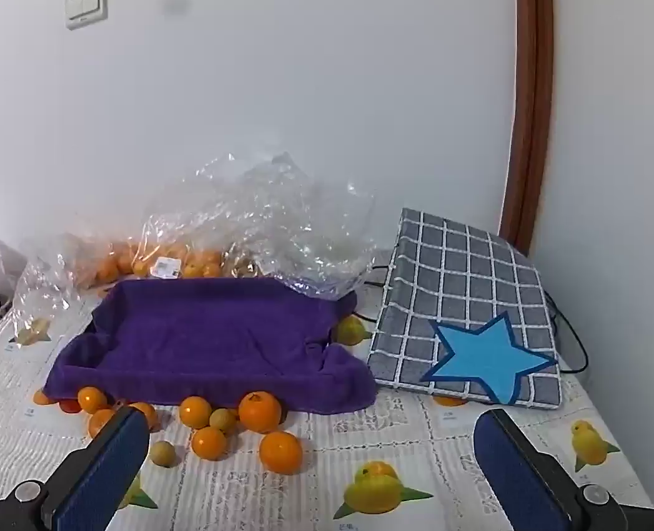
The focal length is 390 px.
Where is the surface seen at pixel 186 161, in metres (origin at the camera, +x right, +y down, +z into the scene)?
(-0.253, -0.193, 0.653)

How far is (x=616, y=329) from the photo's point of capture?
0.441 meters

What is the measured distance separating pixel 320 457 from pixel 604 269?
488mm

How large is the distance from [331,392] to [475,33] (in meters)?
0.646

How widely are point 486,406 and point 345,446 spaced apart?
16.6cm

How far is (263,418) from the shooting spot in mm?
347

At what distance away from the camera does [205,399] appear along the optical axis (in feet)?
1.196

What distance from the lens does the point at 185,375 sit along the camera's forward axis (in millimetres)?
374

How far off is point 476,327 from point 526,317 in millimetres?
78

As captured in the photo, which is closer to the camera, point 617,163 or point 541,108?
point 617,163

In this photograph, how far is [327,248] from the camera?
0.572 meters

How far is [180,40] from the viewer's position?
550mm

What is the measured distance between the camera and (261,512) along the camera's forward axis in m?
0.276

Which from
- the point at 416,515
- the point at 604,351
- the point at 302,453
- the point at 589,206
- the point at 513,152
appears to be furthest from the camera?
the point at 513,152

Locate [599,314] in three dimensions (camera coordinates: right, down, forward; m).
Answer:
(0.424, 0.065, 0.484)

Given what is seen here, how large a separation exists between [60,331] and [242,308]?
0.978 feet

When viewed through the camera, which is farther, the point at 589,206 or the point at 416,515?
the point at 589,206

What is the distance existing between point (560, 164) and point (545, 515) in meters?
0.676

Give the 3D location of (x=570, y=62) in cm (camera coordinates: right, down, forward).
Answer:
(41.2, -35.4, 48.9)

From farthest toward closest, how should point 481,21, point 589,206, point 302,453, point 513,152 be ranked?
point 513,152 → point 481,21 → point 589,206 → point 302,453

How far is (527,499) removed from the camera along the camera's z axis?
0.068 m

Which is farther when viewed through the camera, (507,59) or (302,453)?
(507,59)

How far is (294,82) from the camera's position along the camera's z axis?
0.606 m
